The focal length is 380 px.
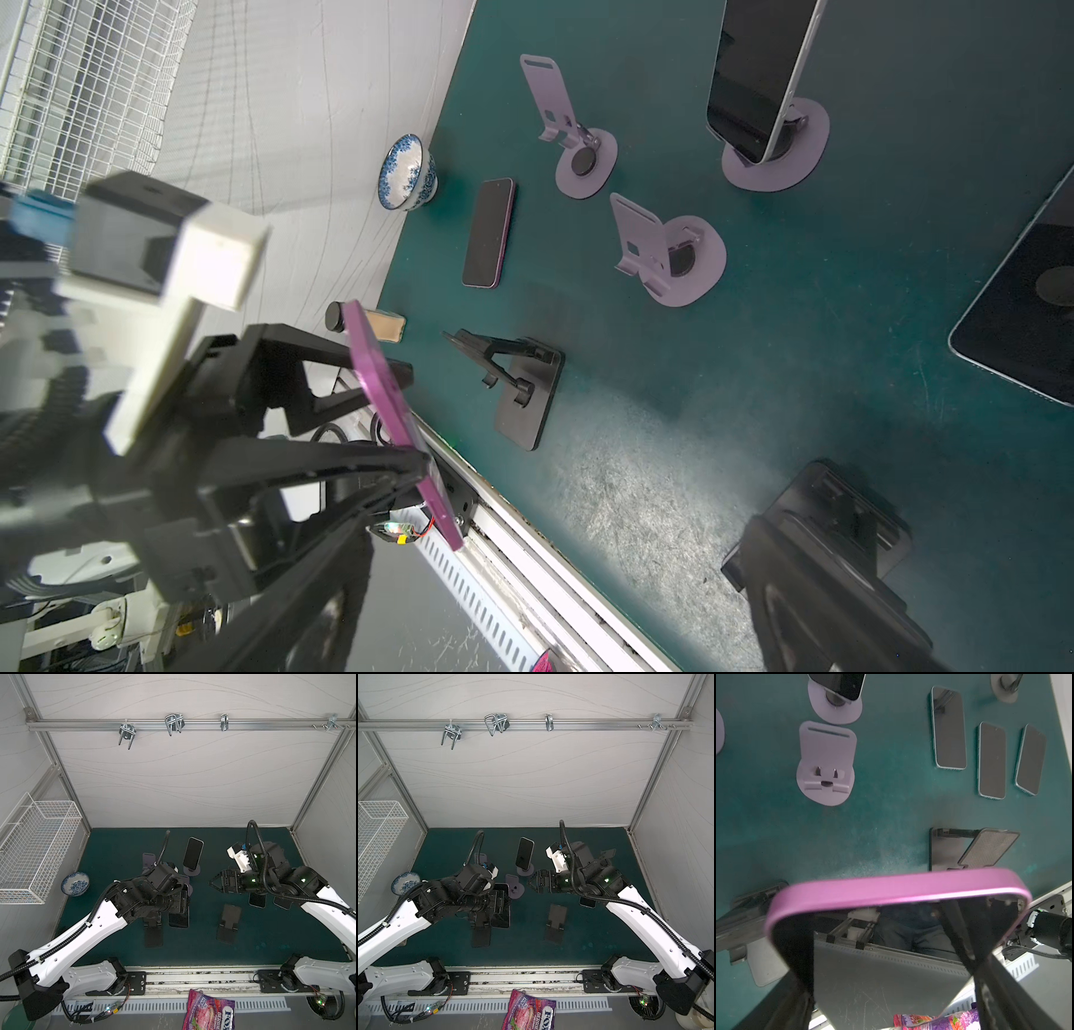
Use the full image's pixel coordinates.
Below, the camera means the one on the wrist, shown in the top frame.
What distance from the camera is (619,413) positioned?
1.278 ft

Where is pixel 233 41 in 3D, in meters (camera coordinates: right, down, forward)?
(-0.415, -0.346, 0.490)

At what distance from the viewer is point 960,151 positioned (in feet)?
0.897

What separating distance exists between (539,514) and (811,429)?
0.279m

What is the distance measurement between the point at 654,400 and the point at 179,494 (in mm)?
334

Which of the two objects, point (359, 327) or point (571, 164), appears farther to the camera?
point (571, 164)

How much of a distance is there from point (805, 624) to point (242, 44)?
2.428 ft

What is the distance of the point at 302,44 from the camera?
537 mm

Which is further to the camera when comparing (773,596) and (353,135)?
(353,135)

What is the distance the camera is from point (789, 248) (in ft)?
1.075

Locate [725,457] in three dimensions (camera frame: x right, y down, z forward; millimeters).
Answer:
(152, 106, 328)

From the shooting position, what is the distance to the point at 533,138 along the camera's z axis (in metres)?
0.537

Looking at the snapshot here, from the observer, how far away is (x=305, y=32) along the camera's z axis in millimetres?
534

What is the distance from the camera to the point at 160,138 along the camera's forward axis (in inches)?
18.61

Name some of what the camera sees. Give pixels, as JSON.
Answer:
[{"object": "empty lavender stand", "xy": [669, 256]}, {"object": "black stand", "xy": [517, 390]}]

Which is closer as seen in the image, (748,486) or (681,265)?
(748,486)

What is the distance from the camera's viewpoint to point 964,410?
0.250 metres

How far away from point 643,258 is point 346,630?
305 mm
